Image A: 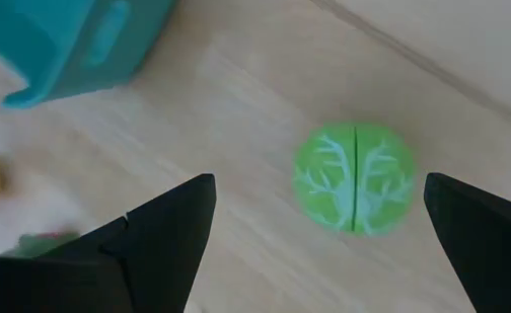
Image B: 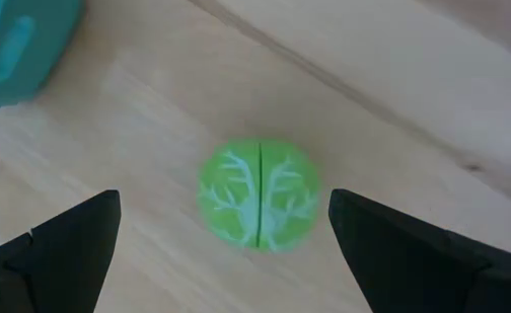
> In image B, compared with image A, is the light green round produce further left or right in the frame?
left
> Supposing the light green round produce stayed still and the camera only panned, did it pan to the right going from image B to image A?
no
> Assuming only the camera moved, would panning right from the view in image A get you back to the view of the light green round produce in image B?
yes
